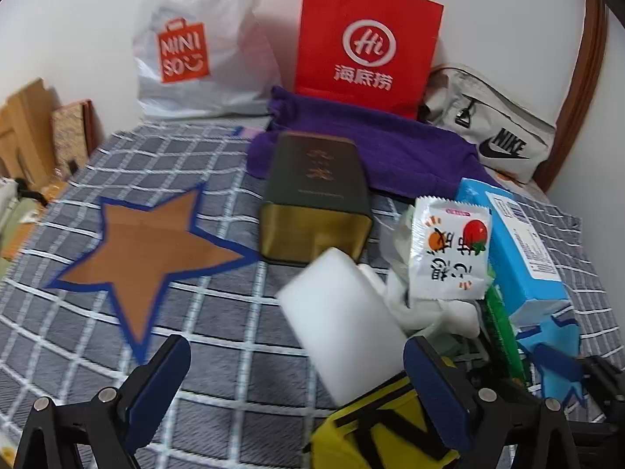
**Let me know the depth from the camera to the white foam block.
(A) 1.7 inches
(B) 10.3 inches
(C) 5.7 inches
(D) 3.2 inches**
(C)

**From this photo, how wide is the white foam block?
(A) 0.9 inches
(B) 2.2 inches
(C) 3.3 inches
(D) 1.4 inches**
(B)

